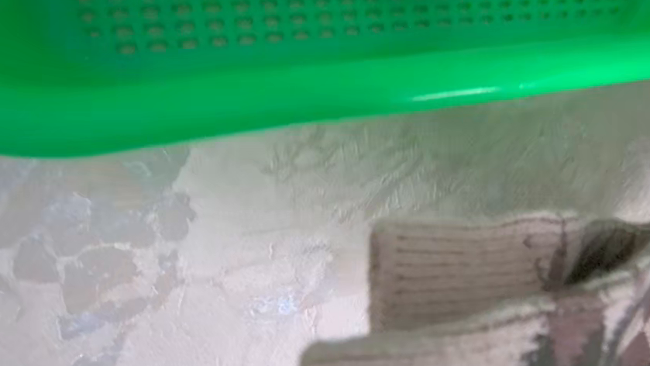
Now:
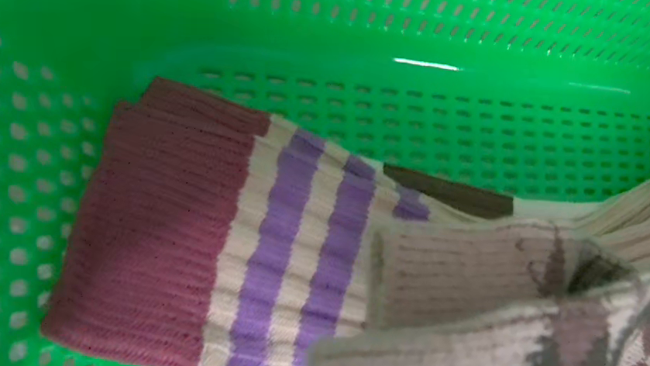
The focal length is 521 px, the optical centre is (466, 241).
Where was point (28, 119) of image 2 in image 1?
out of view
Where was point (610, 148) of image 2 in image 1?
out of view
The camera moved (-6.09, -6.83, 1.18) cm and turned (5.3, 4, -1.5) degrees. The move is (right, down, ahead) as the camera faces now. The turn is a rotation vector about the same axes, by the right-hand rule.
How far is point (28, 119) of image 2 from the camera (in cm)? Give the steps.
In image 1: out of view, so can't triangulate
Depth by eye ≈ 12.6 cm
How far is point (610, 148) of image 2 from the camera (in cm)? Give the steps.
In image 1: out of view, so can't triangulate
Depth by eye ≈ 27.2 cm
